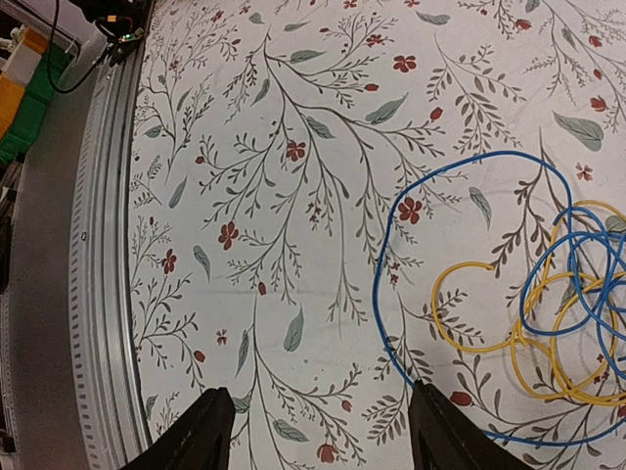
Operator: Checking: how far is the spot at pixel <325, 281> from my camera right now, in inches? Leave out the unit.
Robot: 7.3
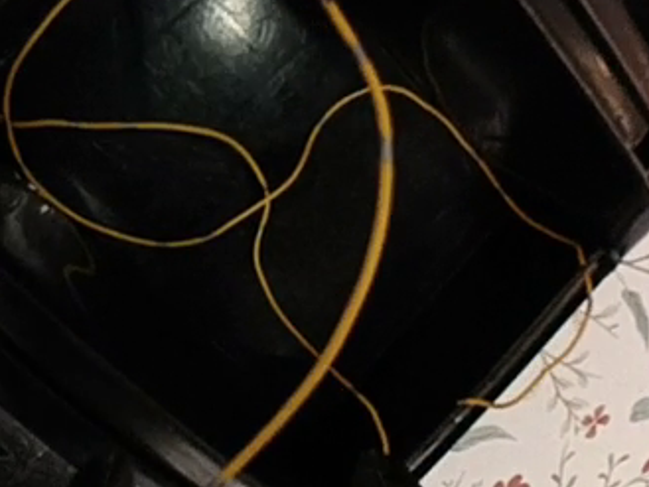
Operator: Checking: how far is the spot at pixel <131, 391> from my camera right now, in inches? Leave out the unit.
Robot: 4.4
